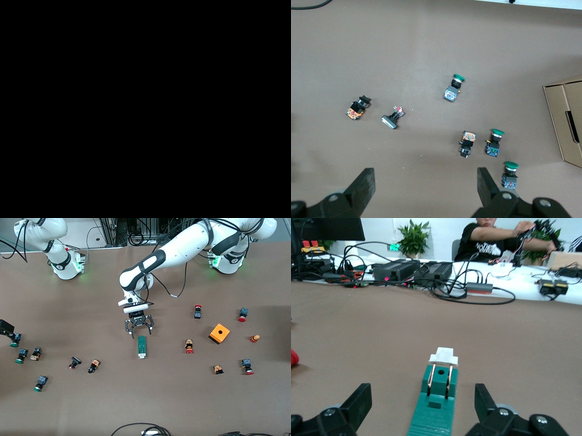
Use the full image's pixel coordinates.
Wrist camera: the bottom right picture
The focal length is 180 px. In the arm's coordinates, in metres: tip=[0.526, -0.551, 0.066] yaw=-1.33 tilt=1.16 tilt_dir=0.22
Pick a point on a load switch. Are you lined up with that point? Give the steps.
Load switch: at (437, 400)
Going straight down, the gripper lands at: (427, 421)
Error right in the image: about 0.011 m
Error up in the image: about 0.021 m
Image right, in the arm's axes = (cos(yaw), sin(yaw)) = (cos(-1.33), sin(-1.33)) = (0.238, -0.971)
Image up, in the arm's axes = (-sin(yaw), cos(yaw)) = (0.971, 0.238)
Move = error right * image right + error up * image up = 0.011 * (0.238, -0.971) + 0.021 * (0.971, 0.238) = (0.023, -0.006) m
Target = tip + move = (0.526, -0.551) + (0.023, -0.006) = (0.549, -0.557) m
Distance to move = sqrt(0.023^2 + (-0.006)^2) = 0.024 m
Lined up (within 0.02 m)? 0.024 >= 0.02, so no
